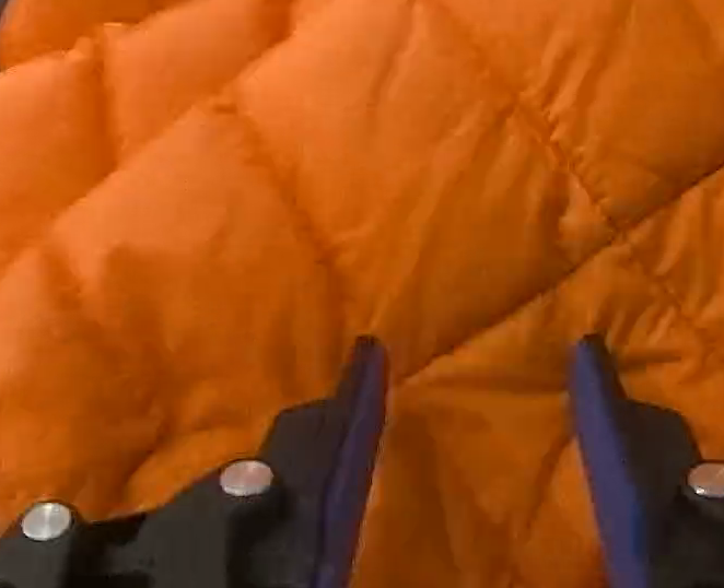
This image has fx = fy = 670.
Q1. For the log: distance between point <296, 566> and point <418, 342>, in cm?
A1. 5.1 centimetres.

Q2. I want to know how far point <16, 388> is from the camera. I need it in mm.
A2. 117 millimetres.

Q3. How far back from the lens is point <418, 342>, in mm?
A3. 112 millimetres.

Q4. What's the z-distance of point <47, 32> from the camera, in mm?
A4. 174 millimetres.

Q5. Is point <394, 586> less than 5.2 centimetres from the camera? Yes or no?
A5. No.

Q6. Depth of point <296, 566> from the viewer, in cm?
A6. 7.0 centimetres.

